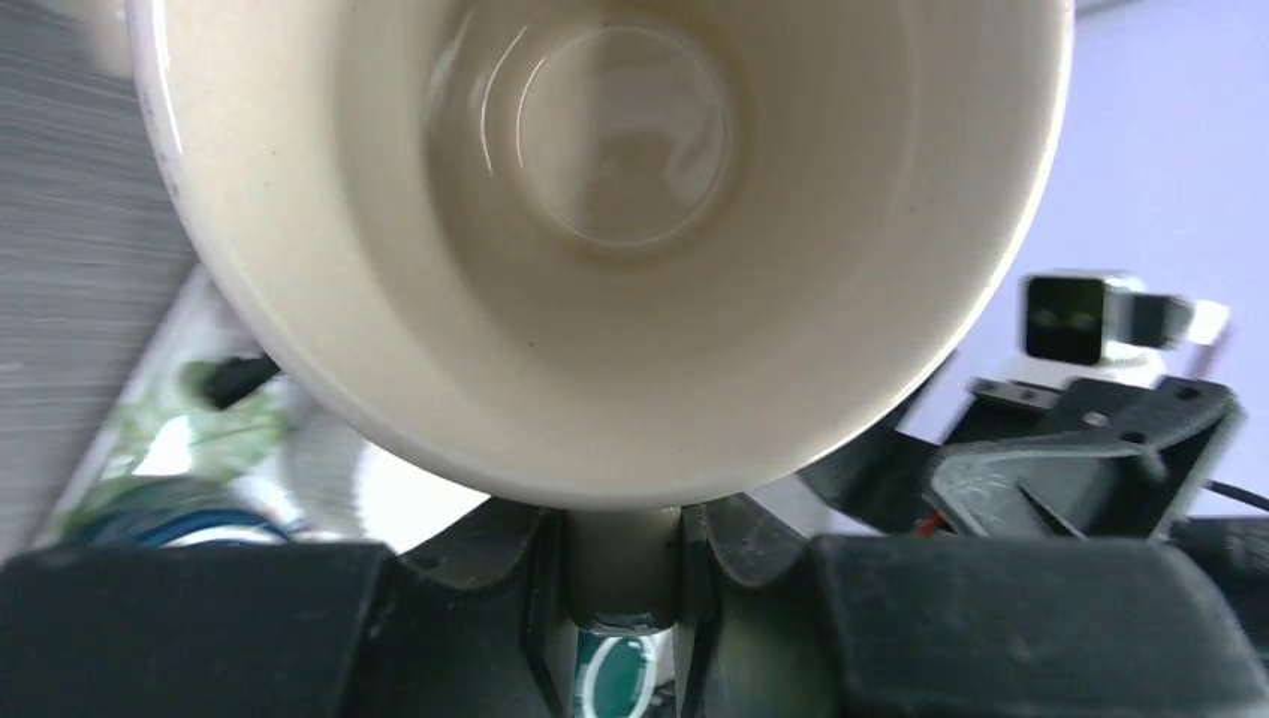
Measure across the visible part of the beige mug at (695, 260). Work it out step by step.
Actual size ≈ 9.3 cm
Opposite edges: (204, 260), (1009, 260)
Size in the image = 1009 - 204 = 805 px
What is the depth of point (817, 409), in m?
0.084
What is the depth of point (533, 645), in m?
0.080
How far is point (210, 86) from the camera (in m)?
0.072
